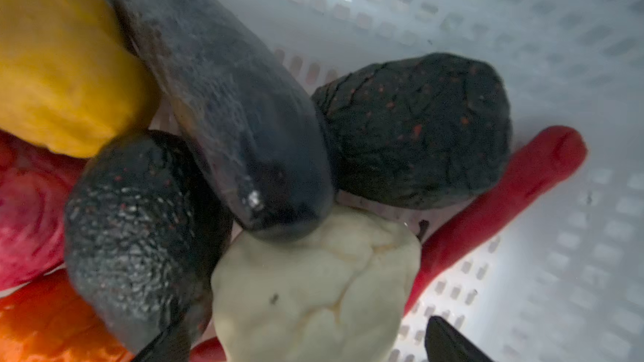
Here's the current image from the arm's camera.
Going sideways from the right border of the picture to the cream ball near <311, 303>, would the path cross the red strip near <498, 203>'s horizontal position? yes
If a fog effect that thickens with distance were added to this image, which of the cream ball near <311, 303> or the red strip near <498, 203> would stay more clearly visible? the cream ball
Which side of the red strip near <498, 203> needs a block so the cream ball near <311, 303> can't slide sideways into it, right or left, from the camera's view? left
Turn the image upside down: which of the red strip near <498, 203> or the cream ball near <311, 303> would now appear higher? the cream ball
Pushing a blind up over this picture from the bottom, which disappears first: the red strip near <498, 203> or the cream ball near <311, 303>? the cream ball
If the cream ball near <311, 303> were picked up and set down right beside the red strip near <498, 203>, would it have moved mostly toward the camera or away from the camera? away from the camera
